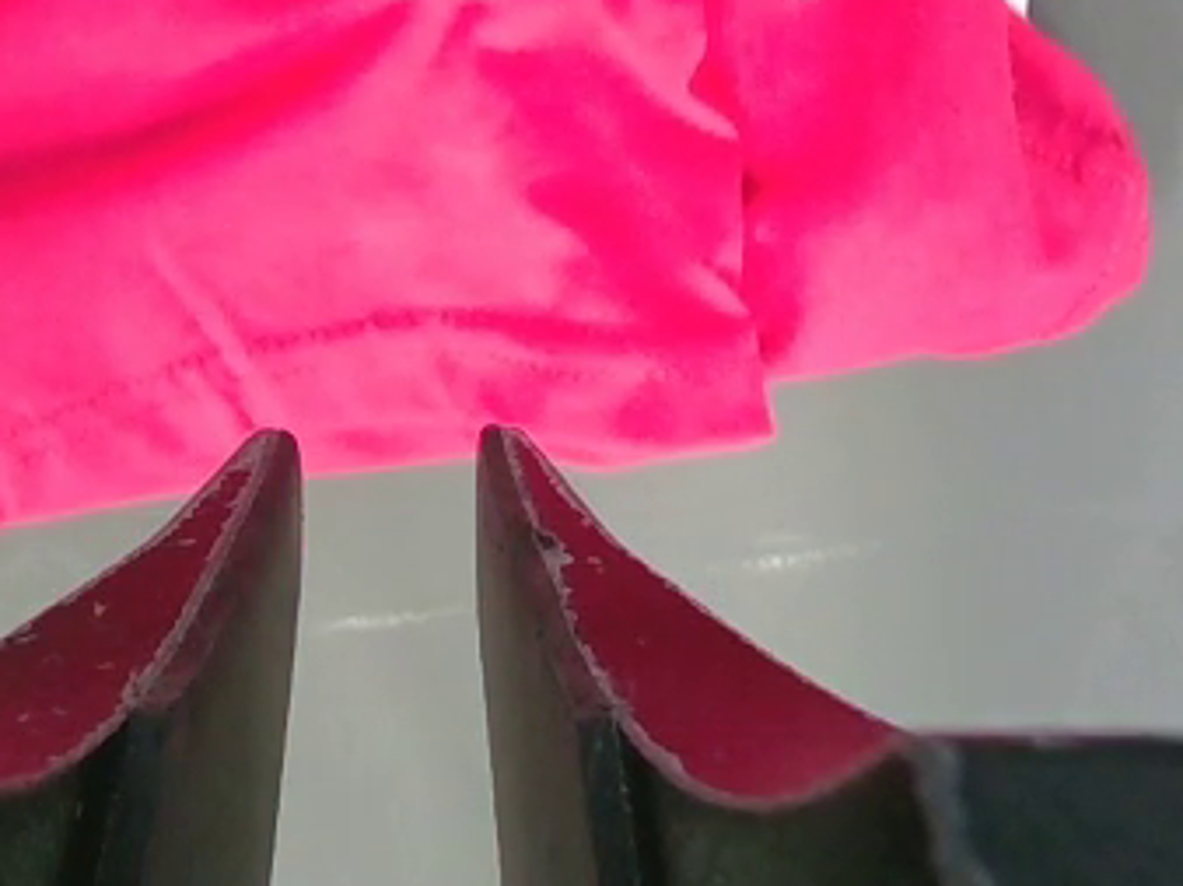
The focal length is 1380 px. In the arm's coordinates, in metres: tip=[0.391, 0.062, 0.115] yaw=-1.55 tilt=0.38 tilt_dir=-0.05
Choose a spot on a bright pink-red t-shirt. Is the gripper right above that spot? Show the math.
Bright pink-red t-shirt: pixel (355, 47)
Where the gripper would land: (378, 151)
Offset right in the image ~ -0.004 m
Offset up in the image ~ 0.017 m
Image right, in the arm's axes = (cos(yaw), sin(yaw)) = (cos(-1.55), sin(-1.55)) = (0.021, -1.000)
Image up, in the arm's axes = (-sin(yaw), cos(yaw)) = (1.000, 0.021)
Move = offset right * image right + offset up * image up = -0.004 * (0.021, -1.000) + 0.017 * (1.000, 0.021) = (0.017, 0.004) m
Goal = tip + move = (0.391, 0.062) + (0.017, 0.004) = (0.408, 0.066) m
Distance to move = sqrt(0.017**2 + 0.004**2) = 0.017 m
Lined up (within 0.02 m)? 0.017 < 0.02, so yes
